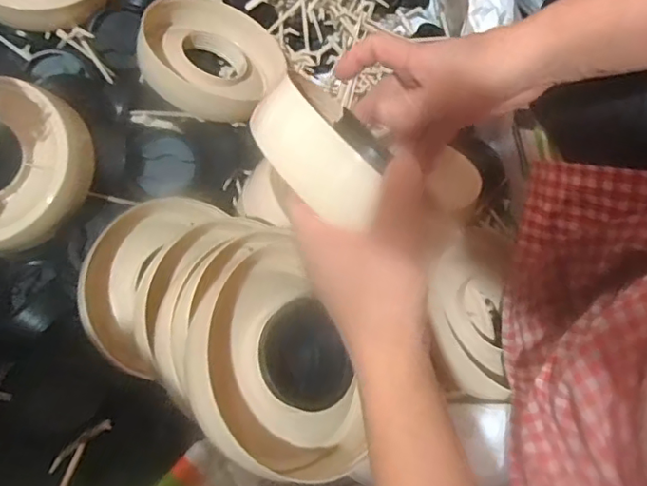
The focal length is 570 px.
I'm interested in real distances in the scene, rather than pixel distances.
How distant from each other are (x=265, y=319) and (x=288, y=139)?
0.152 m

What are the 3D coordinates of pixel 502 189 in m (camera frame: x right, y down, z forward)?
(0.207, -0.062, 0.647)

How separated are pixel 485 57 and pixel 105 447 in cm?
48.8

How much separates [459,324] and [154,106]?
40.4 cm

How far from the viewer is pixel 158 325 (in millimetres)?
453

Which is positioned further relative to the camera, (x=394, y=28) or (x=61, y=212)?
(x=394, y=28)

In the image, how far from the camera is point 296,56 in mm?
723

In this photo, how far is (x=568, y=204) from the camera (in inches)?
20.03

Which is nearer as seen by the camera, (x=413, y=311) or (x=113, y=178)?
(x=413, y=311)

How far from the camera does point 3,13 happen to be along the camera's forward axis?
60.0 cm

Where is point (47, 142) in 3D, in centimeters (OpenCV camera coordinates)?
(-24.5, -9.2, 52.4)

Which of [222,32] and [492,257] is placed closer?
[492,257]

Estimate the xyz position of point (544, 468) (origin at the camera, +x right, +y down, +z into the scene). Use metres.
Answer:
(0.150, 0.150, 0.392)

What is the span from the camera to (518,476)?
42.5 cm

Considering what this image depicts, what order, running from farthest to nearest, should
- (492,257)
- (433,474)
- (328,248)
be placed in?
(492,257) → (328,248) → (433,474)

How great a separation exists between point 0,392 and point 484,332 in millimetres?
471

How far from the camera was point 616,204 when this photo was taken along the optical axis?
468mm

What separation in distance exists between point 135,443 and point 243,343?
24.2 cm

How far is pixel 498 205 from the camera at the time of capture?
64.8 cm

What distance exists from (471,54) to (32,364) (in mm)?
517

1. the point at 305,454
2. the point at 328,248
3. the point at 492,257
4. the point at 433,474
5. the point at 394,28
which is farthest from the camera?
the point at 394,28

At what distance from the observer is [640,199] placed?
455 mm

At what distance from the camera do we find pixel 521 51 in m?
0.321
